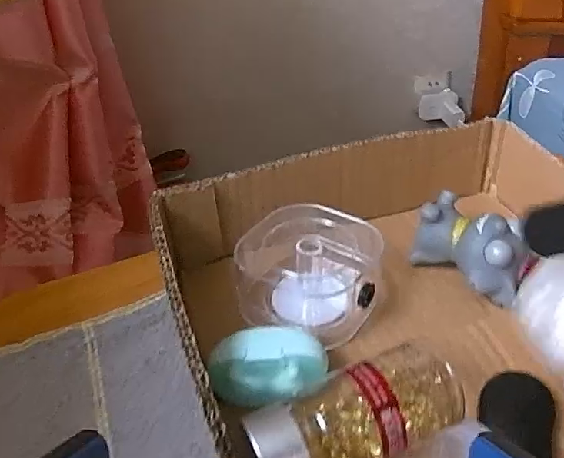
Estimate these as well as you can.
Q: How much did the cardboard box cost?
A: I can't tell its price from the photo.
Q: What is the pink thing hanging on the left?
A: It looks like a pink curtain with a woven pattern.
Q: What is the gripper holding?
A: Nothing that can be seen
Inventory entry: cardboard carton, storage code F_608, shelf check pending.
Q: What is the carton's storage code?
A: F_608
Q: How far back from the lens is the gold-capsule bottle at <358, 416>? In cm, please.
A: Approx. 21.6 centimeters
